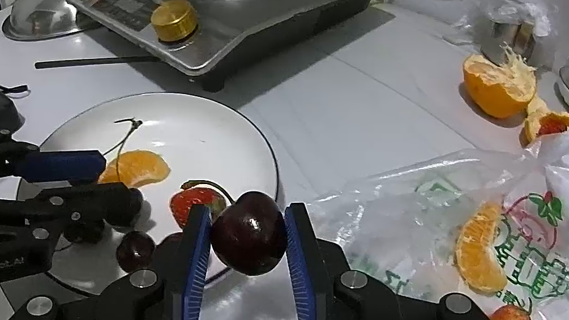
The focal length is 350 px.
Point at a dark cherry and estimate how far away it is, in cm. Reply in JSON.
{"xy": [250, 241], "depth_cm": 10.6}
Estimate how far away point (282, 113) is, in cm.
33.0
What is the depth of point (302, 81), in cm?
37.5
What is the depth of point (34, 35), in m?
0.49
